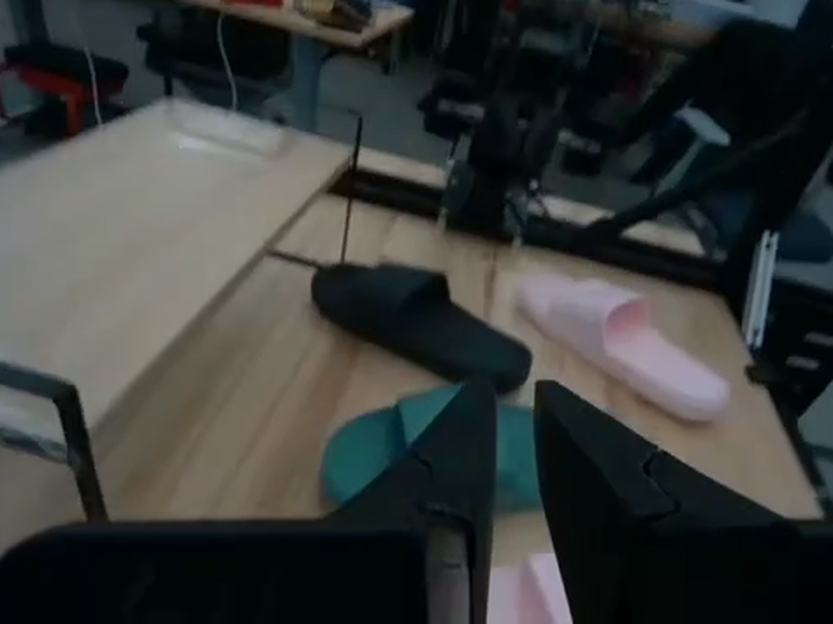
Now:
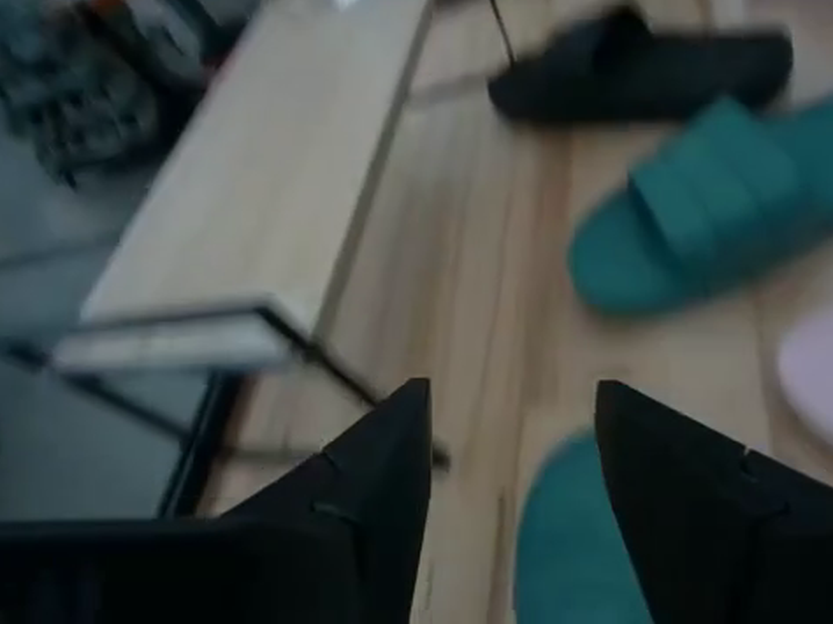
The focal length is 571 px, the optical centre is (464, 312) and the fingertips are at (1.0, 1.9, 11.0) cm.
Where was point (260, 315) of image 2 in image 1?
[54, 403]
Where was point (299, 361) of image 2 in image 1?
[65, 461]
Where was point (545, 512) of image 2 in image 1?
out of view
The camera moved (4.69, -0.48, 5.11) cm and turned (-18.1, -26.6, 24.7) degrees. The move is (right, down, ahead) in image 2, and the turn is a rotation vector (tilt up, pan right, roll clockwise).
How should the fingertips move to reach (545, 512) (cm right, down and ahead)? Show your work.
In image 1: out of view, so can't triangulate
Estimated depth: about 29.7 cm
Right of the camera = (x - centre x) * depth / focal length = (545 - 464) * 29.7 / 571 = 4.2 cm
Down from the camera = (y - centre y) * depth / focal length = (512 - 312) * 29.7 / 571 = 10.4 cm
Offset = (right, down, depth) - fingertips = (4.2, 10.4, 29.7) - (1.0, 1.9, 11.0) = (3.2, 8.5, 18.7) cm
If I closed now, would that point be between the fingertips? no
